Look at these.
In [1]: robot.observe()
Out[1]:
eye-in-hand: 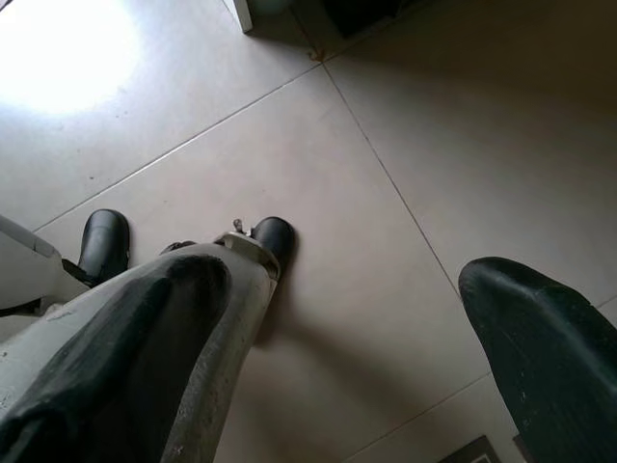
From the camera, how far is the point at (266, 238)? Approx. 61.8 cm.
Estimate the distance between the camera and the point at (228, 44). Approx. 63.8 cm.
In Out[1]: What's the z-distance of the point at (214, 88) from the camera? Approx. 64.0 cm.
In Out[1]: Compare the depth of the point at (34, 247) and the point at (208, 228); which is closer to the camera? The point at (34, 247).
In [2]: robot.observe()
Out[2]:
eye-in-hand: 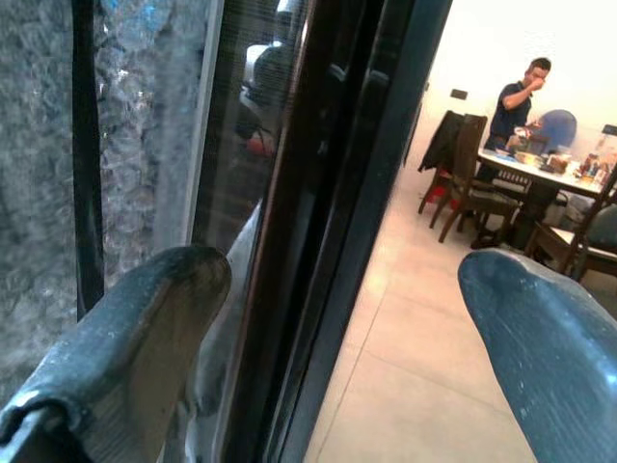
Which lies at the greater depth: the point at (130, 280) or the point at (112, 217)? The point at (112, 217).
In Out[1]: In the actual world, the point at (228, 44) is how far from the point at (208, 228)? Approx. 30.4 cm.
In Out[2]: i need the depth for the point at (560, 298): Approx. 6.8 cm.
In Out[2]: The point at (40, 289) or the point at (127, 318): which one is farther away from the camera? The point at (40, 289).
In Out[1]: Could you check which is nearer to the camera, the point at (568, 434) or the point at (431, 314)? The point at (568, 434).
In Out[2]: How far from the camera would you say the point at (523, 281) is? Approx. 7.6 cm.
